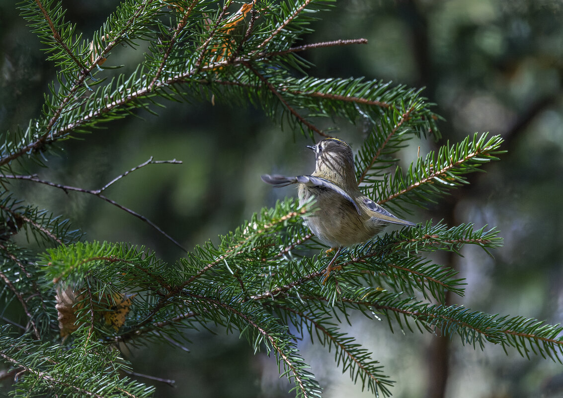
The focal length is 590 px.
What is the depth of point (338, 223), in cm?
35.4
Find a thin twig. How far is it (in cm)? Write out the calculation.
Pixel: (315, 46)
Endpoints: (258, 54), (366, 39)
Apparent span = sqrt((366 - 258)^2 + (54 - 39)^2) = 109 px
Physical span: about 6.4 cm
Depth = focal length * physical span / apparent span = 590 * 6.4 / 109 = 34.6 cm
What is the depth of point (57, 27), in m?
0.291
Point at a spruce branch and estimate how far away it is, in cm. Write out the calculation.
Pixel: (439, 171)
Endpoints: (377, 201), (502, 140)
Apparent span = sqrt((502 - 377)^2 + (201 - 140)^2) = 139 px
Physical span: about 8.0 cm
Depth = focal length * physical span / apparent span = 590 * 8.0 / 139 = 34.0 cm
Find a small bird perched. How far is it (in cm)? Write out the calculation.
Pixel: (337, 199)
Endpoints: (307, 146), (365, 240)
Apparent span = sqrt((365 - 307)^2 + (240 - 146)^2) = 110 px
Physical span: about 6.8 cm
Depth = focal length * physical span / apparent span = 590 * 6.8 / 110 = 36.5 cm
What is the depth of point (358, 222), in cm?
35.7
